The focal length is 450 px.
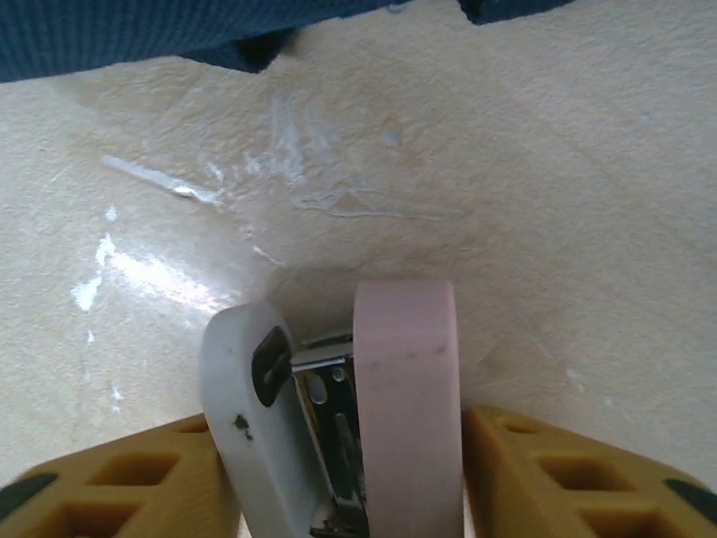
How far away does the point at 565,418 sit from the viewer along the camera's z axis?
8.9cm

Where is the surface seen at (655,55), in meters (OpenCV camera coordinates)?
(0.048, -0.035, 0.072)

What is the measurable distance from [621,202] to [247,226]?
69 mm

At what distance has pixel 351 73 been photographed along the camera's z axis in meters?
0.080

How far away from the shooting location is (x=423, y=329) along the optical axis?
0.063m

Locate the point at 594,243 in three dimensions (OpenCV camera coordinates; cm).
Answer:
(4.2, -0.5, 8.1)

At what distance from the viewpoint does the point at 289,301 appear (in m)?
0.092

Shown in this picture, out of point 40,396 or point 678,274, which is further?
point 40,396

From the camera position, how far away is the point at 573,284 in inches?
3.26

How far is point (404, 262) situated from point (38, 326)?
0.280 ft

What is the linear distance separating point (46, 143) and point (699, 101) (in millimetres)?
121

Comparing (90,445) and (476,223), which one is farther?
(90,445)

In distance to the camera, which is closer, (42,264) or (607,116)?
(607,116)

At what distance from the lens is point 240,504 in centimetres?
7.4

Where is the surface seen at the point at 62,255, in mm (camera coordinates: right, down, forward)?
(-65, -3, 97)

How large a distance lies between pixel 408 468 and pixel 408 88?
63 mm

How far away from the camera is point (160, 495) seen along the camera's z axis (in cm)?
6.0

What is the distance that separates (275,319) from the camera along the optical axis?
0.276 feet

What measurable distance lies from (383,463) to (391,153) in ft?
0.171

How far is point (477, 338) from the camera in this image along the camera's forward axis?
88 mm
